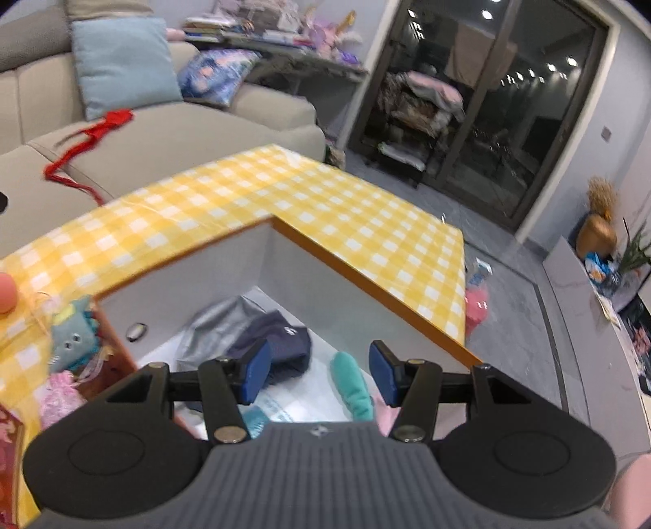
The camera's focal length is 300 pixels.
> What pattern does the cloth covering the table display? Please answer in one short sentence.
The cloth displays a yellow and white checked pattern.
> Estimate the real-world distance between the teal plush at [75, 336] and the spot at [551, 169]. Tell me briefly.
Around 2727 mm, point to point.
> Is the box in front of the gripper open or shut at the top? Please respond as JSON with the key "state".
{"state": "open"}
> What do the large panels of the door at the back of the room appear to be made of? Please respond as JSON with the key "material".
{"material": "glass"}
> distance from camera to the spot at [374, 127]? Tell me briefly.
Approximately 2249 mm.
